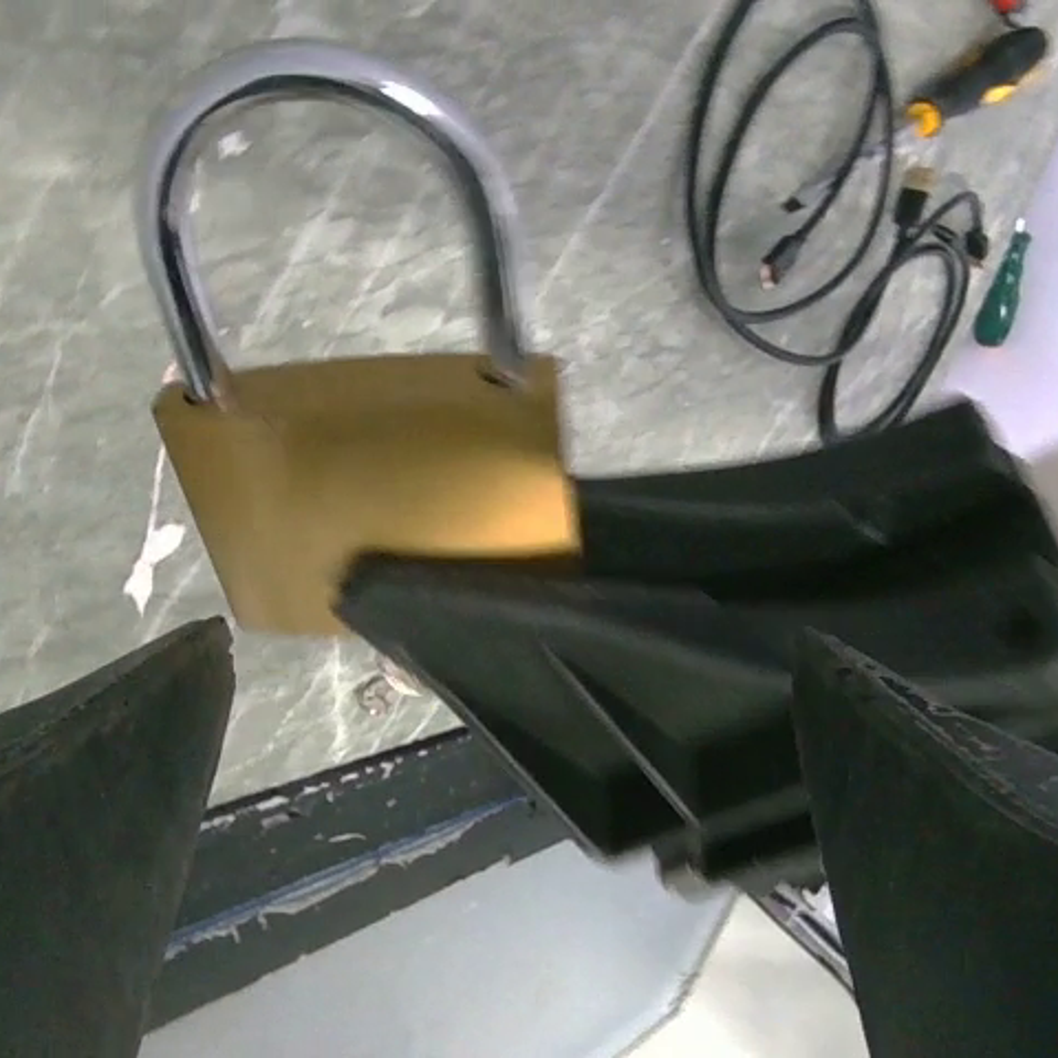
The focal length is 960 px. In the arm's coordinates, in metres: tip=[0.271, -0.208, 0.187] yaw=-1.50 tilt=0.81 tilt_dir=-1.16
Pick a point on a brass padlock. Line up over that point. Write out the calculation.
Brass padlock: pixel (355, 457)
Where the gripper would land: (434, 588)
Offset right in the picture ~ -0.004 m
Offset up in the picture ~ 0.022 m
Picture right, in the arm's axes = (cos(yaw), sin(yaw)) = (cos(-1.50), sin(-1.50)) = (0.071, -0.997)
Picture up, in the arm's axes = (-sin(yaw), cos(yaw)) = (0.997, 0.071)
Move = offset right * picture right + offset up * picture up = -0.004 * (0.071, -0.997) + 0.022 * (0.997, 0.071) = (0.022, 0.006) m
New position = tip + move = (0.271, -0.208) + (0.022, 0.006) = (0.293, -0.202) m
Distance to move = sqrt(0.022**2 + 0.006**2) = 0.023 m
Lined up to begin with (within 0.02 m)? 0.023 >= 0.02, so no
